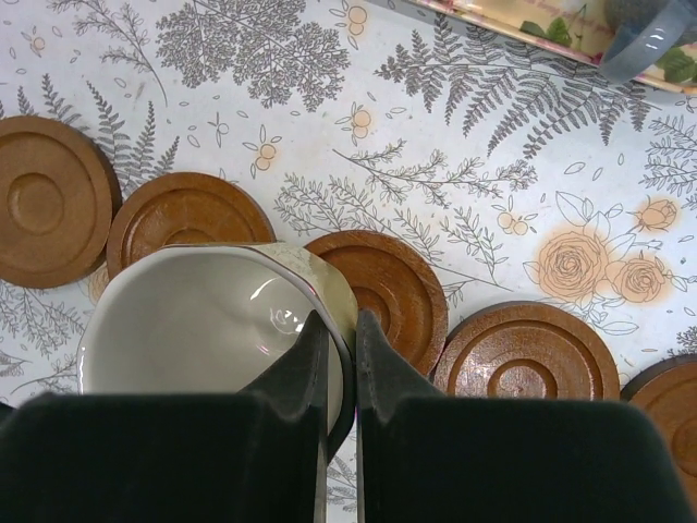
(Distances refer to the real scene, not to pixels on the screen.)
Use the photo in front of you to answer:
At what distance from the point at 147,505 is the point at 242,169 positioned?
25.5 centimetres

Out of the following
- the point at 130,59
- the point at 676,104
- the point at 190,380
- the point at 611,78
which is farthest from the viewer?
the point at 130,59

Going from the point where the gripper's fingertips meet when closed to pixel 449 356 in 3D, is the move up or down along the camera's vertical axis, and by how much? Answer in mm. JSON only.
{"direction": "down", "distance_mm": 35}

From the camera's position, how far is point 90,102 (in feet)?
0.888

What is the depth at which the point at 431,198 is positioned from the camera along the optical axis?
25.9 centimetres

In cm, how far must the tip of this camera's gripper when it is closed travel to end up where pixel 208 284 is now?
5.2

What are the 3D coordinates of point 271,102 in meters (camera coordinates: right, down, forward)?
(-0.047, -0.100, 0.261)

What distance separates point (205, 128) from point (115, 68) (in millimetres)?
69

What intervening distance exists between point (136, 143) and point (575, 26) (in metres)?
0.271

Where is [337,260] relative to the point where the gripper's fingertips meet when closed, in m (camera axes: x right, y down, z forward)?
(-0.006, -0.022, 0.108)

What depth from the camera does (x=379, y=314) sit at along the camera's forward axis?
262 mm

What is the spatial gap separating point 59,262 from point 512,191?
28.9 centimetres

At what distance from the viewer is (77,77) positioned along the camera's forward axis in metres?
0.270

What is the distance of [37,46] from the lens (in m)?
0.270

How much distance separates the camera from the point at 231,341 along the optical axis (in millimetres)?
178

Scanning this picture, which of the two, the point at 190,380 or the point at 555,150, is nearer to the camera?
the point at 190,380

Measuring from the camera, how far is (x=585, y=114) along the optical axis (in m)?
0.246

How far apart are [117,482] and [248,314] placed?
152 millimetres

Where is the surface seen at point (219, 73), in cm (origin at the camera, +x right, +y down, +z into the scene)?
(-8.0, -11.8, 26.1)

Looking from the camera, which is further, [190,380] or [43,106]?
[43,106]

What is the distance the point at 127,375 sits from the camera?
14.0cm

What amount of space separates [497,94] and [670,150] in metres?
0.104

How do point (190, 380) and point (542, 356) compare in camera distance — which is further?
point (542, 356)

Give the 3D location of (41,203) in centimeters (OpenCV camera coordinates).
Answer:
(-20.0, -4.1, 27.5)

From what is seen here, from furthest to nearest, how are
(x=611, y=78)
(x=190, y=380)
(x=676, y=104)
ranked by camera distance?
1. (x=676, y=104)
2. (x=611, y=78)
3. (x=190, y=380)

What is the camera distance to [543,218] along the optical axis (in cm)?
25.4

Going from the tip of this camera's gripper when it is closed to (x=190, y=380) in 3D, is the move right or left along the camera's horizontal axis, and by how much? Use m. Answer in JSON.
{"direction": "left", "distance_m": 0.060}
